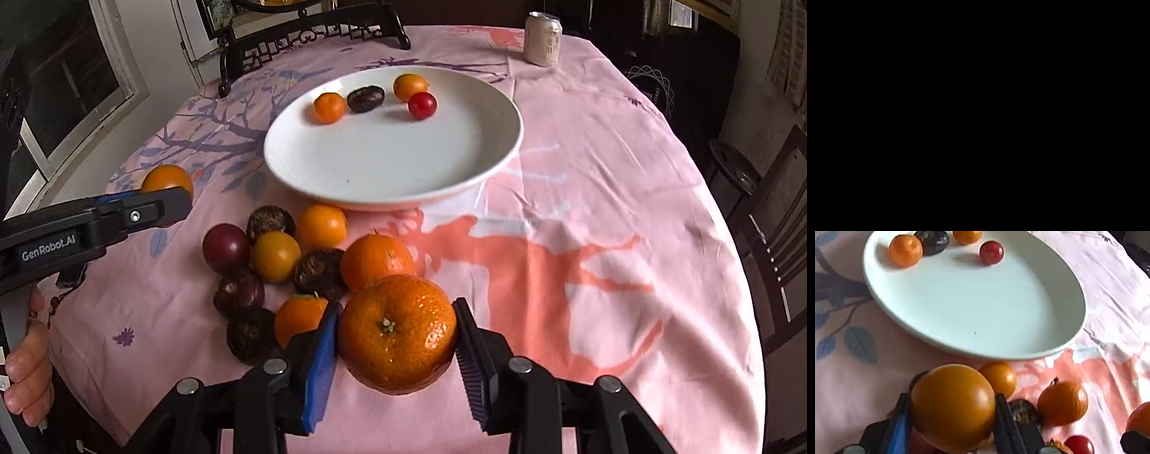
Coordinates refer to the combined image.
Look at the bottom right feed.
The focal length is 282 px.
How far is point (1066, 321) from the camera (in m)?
0.293
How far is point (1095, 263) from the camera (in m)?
0.431
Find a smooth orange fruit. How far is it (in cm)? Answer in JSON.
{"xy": [953, 407], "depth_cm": 10.1}
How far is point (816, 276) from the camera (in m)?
0.285
